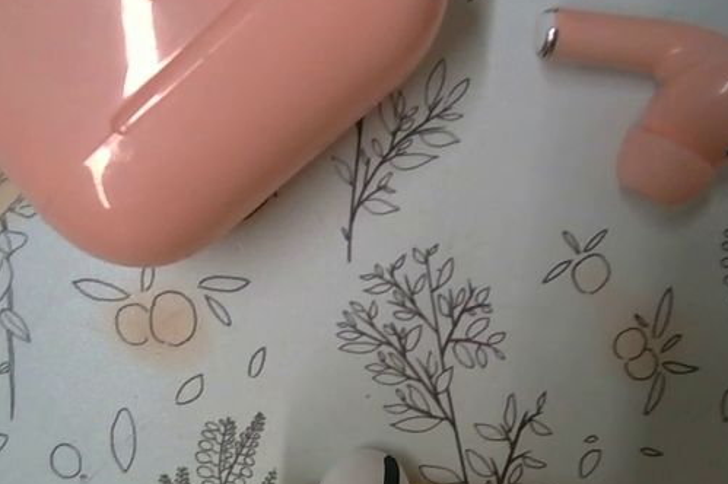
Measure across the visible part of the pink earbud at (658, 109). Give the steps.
Physical span ≈ 2.1 cm
Opposite edges: (634, 190), (684, 25)
Apparent span = sqrt((684 - 634)^2 + (190 - 25)^2) = 172 px
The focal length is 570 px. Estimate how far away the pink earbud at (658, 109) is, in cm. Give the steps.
Distance from the camera = focal length * physical span / apparent span = 570 * 2.1 / 172 = 7.0 cm
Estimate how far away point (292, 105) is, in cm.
6.4
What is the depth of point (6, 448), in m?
0.096
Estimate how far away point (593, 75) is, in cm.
7.8
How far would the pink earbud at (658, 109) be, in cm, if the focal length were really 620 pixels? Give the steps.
Distance from the camera = focal length * physical span / apparent span = 620 * 2.1 / 172 = 7.6 cm
